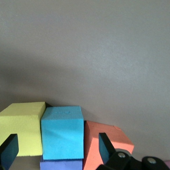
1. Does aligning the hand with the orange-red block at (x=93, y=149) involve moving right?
yep
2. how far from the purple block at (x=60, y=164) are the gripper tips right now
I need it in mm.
65 mm
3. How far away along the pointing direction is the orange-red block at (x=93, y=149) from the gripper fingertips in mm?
26 mm
